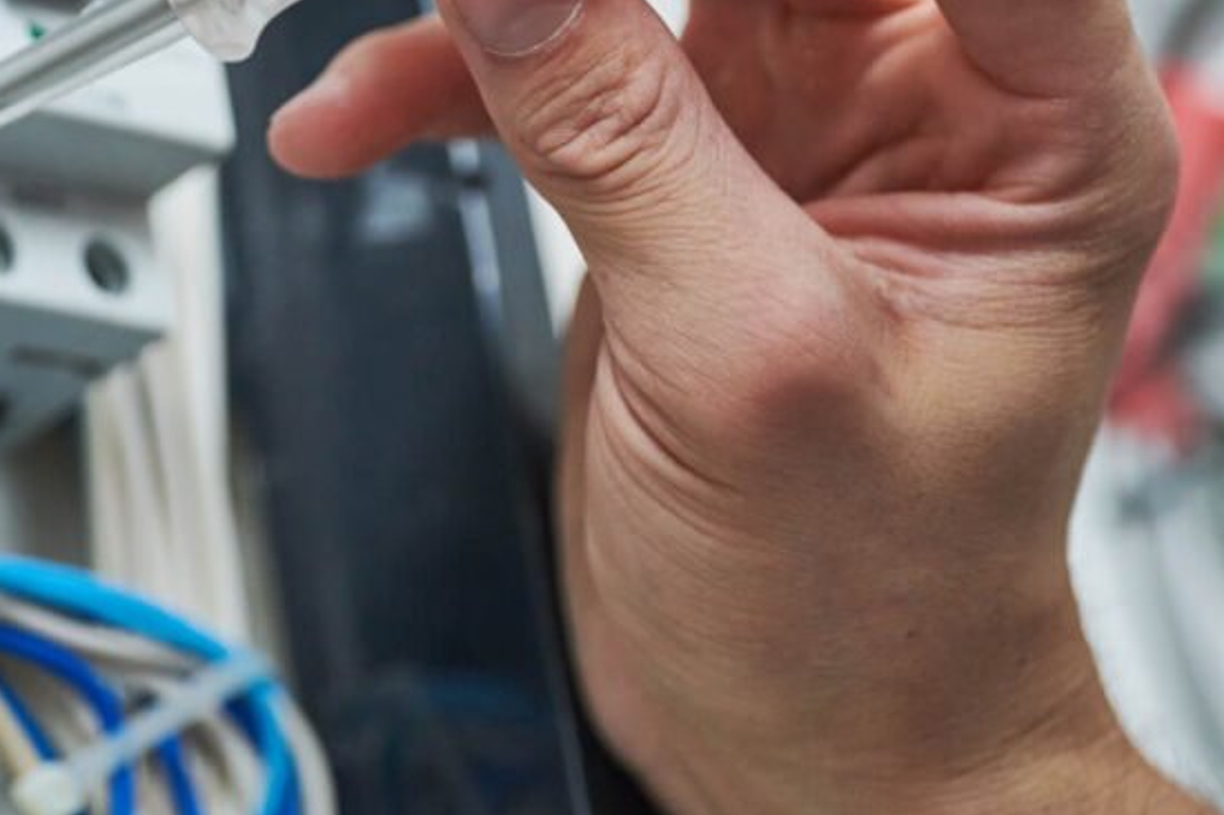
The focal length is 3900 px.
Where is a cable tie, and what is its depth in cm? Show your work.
Location: (134, 740)
Edges: (21, 813), (263, 660)
Span in the image = √((263 − 21)² + (813 − 660)²) = 286 px
Physical span ≈ 4.4 cm
Distance = focal length × physical span ÷ span in the image = 3900 × 4.4 ÷ 286 = 60.0 cm
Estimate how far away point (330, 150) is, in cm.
60.0
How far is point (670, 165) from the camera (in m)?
0.525
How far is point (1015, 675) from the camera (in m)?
0.577
